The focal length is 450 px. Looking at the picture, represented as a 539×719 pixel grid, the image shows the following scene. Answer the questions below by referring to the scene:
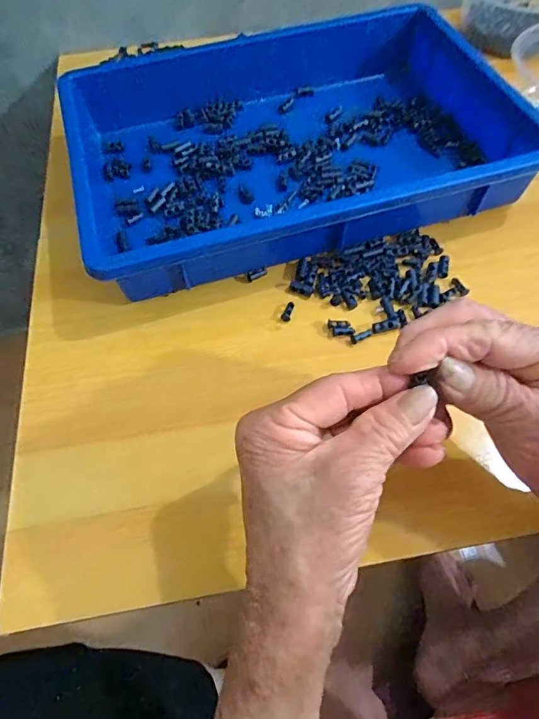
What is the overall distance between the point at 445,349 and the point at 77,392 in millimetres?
247

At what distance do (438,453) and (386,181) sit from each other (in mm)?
276

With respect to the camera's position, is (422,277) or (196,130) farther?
(196,130)

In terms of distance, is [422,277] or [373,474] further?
[422,277]

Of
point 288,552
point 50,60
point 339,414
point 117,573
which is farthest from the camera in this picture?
point 50,60

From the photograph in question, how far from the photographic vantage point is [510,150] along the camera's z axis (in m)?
0.40

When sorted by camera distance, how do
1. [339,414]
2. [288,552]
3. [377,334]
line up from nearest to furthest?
[288,552] < [339,414] < [377,334]

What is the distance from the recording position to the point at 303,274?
1.172 ft

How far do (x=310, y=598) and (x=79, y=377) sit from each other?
23.0cm

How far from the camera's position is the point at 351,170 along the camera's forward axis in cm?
41.0

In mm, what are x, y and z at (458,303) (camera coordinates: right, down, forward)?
(93, -28, 224)

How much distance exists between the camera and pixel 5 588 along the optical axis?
258 millimetres

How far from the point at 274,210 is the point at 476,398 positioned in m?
0.25

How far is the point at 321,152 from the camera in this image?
423 mm

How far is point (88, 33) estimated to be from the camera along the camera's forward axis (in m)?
0.52

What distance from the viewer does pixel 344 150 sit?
1.403 feet

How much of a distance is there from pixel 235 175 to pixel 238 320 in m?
0.15

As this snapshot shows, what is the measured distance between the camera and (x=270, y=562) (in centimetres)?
18.1

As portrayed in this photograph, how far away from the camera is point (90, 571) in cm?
26.3

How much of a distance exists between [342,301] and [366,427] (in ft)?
0.55

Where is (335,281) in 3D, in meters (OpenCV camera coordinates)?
(0.051, -0.060, 0.351)

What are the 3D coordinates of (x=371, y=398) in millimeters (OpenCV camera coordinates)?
(47, 18, 208)

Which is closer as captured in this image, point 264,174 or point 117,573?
point 117,573
